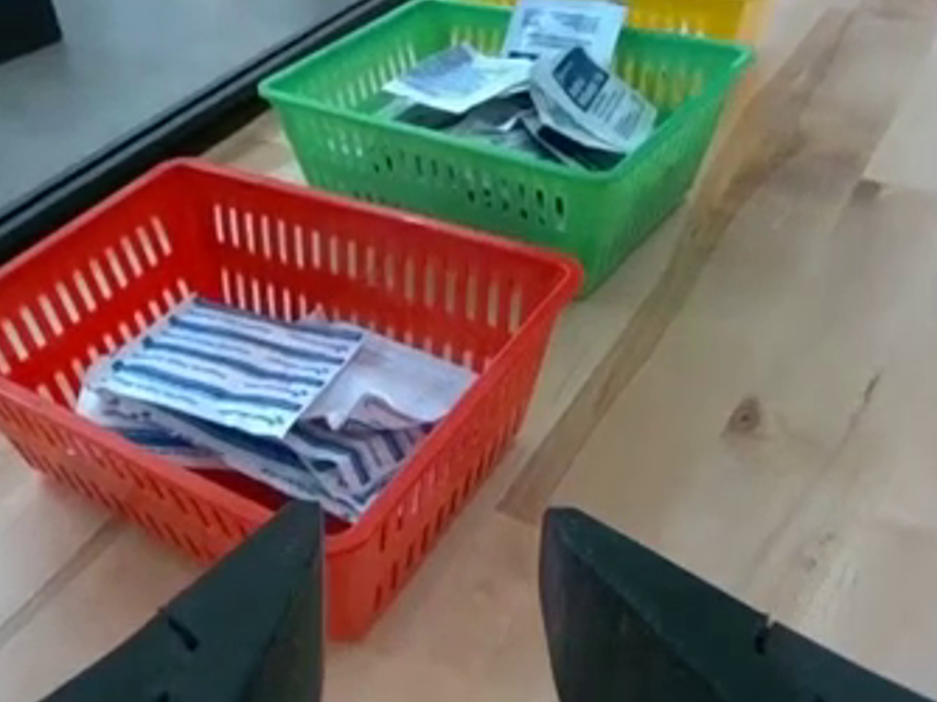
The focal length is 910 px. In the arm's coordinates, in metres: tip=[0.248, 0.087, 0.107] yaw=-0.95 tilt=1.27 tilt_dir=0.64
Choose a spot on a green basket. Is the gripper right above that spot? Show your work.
Green basket: at (511, 122)
Going straight down, the gripper lands: below the picture
Error right in the picture ≈ 0.043 m
Error up in the picture ≈ 0.246 m
Picture right, in the arm's axes = (cos(yaw), sin(yaw)) = (cos(-0.95), sin(-0.95)) = (0.582, -0.813)
Picture up, in the arm's axes = (-sin(yaw), cos(yaw)) = (0.813, 0.582)
Move = error right × picture right + error up × picture up = 0.043 × (0.582, -0.813) + 0.246 × (0.813, 0.582) = (0.225, 0.108) m
Target = tip + move = (0.248, 0.087) + (0.225, 0.108) = (0.473, 0.195) m
Length of the move = √(0.225² + 0.108²) = 0.250 m
Lined up (within 0.02 m)? 0.250 ≥ 0.02, so no
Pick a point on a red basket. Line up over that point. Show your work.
Red basket: at (74, 287)
Going straight down, the gripper lands: below the picture
Error right in the picture ≈ -0.103 m
Error up in the picture ≈ 0.168 m
Picture right, in the arm's axes = (cos(yaw), sin(yaw)) = (cos(-0.95), sin(-0.95)) = (0.582, -0.813)
Picture up, in the arm's axes = (-sin(yaw), cos(yaw)) = (0.813, 0.582)
Move = error right × picture right + error up × picture up = -0.103 × (0.582, -0.813) + 0.168 × (0.813, 0.582) = (0.077, 0.182) m
Target = tip + move = (0.248, 0.087) + (0.077, 0.182) = (0.325, 0.269) m
Length of the move = √(0.077² + 0.182²) = 0.198 m
Lined up to begin with (within 0.02 m)? 0.198 ≥ 0.02, so no
